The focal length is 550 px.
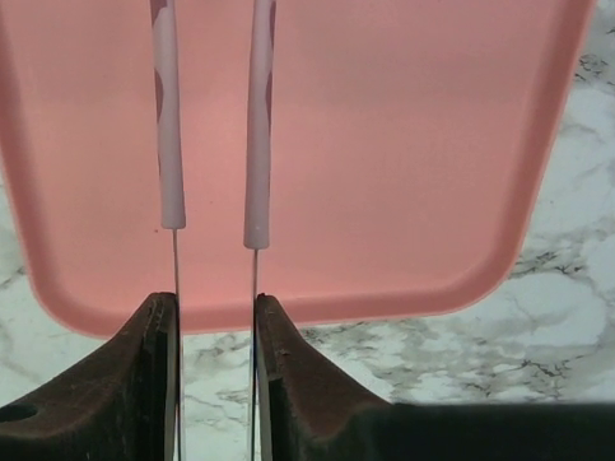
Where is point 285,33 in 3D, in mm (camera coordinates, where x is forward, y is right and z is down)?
(205, -9, -73)

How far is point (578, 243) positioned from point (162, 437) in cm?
25.4

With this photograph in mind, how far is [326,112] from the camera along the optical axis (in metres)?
0.224

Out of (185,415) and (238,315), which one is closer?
(238,315)

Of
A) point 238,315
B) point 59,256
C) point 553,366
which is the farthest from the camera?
point 553,366

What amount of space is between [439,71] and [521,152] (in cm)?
5.5

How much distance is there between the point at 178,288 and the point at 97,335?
0.144 ft

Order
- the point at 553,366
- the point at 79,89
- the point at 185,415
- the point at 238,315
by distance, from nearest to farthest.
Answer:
the point at 79,89
the point at 238,315
the point at 185,415
the point at 553,366

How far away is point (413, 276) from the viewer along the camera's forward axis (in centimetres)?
27.8

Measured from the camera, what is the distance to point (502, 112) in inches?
9.46

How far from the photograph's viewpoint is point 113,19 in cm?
18.9

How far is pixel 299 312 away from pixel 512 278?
11.2 centimetres

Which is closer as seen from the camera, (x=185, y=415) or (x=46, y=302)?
(x=46, y=302)

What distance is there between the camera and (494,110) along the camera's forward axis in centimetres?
23.9

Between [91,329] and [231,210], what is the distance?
0.088 metres

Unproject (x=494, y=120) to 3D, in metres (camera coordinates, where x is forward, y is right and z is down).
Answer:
(0.242, 0.077, -0.046)

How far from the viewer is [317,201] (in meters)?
0.245

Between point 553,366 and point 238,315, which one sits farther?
point 553,366

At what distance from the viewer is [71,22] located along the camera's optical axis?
0.611ft

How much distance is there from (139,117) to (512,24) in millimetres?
147

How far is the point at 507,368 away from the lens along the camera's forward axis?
13.14 inches

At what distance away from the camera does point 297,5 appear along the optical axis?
0.658 feet

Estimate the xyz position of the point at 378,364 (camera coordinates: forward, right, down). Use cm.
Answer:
(31.2, 3.8, 7.4)
